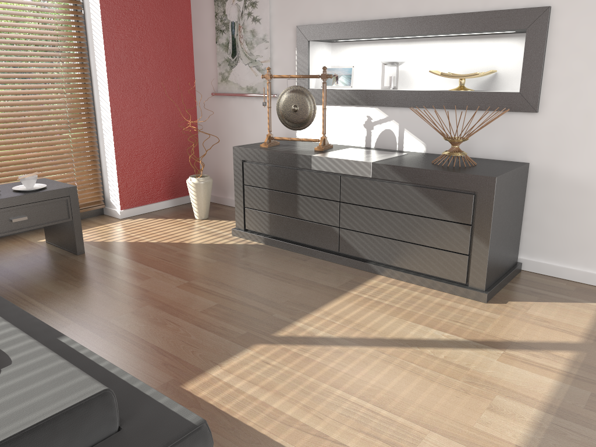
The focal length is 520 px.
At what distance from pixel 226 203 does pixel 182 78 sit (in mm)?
1069

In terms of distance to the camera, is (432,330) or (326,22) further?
(326,22)

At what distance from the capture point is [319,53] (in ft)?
11.7

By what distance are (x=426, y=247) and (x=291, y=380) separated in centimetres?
112

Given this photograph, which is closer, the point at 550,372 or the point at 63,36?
the point at 550,372

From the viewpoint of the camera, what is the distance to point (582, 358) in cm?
198

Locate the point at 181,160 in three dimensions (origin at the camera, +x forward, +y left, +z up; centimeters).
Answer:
(431, 97, 53)

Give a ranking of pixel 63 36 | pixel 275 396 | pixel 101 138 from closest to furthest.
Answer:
pixel 275 396 < pixel 63 36 < pixel 101 138

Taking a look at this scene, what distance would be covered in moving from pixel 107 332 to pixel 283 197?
4.46 feet

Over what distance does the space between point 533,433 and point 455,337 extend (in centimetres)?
60

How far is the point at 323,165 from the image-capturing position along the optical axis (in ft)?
9.58

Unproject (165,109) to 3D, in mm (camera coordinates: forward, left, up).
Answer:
(4091, 1054, 902)

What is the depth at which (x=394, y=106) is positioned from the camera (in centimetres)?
316

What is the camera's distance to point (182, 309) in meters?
2.41

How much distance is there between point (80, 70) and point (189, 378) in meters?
2.73

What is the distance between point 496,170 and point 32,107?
297 cm

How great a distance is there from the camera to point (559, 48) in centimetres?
255

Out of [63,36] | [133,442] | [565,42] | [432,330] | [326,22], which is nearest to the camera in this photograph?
[133,442]

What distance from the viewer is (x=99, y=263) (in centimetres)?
301

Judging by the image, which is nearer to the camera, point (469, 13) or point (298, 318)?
point (298, 318)

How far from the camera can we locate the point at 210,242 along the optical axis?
338 centimetres

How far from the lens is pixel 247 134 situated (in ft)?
13.2

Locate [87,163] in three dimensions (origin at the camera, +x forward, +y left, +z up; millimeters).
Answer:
(3847, 1573, 445)
